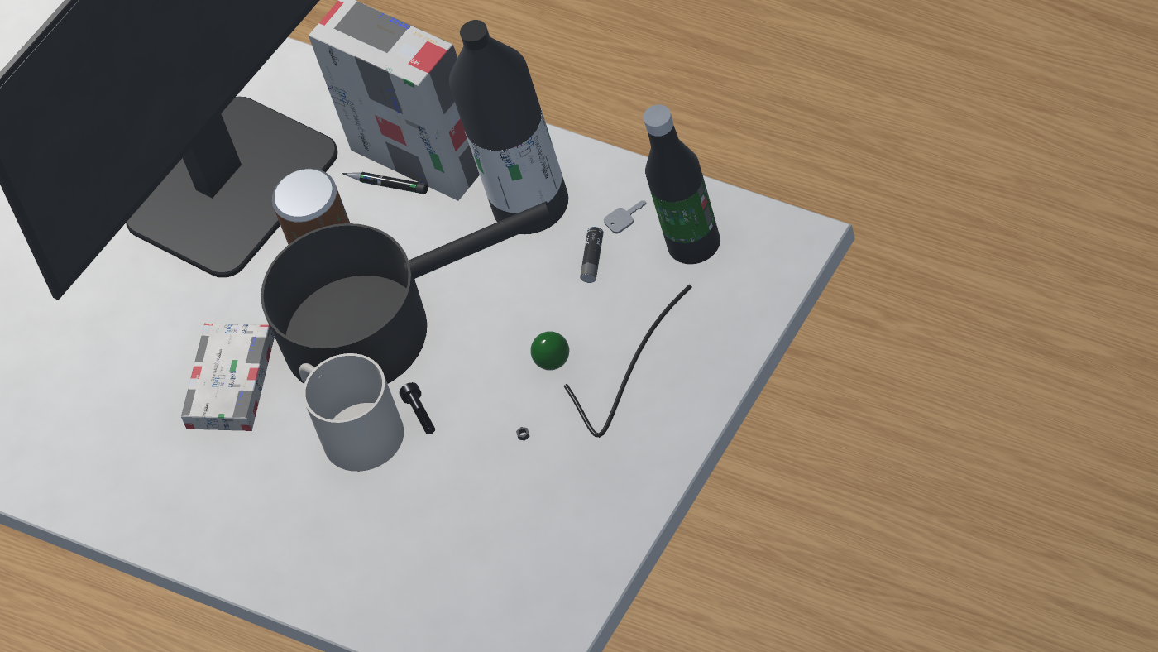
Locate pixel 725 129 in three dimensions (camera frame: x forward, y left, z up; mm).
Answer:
(6472, -190, 254)

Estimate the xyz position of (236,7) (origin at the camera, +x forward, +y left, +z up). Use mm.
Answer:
(5600, 383, 356)

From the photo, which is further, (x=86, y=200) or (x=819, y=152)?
(x=819, y=152)

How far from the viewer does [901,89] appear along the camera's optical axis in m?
6.455

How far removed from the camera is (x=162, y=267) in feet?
18.699

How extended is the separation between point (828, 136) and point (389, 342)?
111.1 centimetres

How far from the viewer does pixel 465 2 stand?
6.685 meters

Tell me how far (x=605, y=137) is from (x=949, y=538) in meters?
0.799

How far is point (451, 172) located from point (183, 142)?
303 millimetres

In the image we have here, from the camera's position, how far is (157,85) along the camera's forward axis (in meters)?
5.535

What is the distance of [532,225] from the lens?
5.489 meters

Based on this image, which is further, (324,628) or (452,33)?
(452,33)

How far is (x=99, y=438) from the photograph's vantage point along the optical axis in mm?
5574

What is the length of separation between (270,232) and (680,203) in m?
0.512

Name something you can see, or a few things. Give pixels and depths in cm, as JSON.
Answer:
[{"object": "pot", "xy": [363, 291], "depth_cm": 561.8}]

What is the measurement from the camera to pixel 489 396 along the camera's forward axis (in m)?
5.504

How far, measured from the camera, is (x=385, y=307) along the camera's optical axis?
5599 millimetres
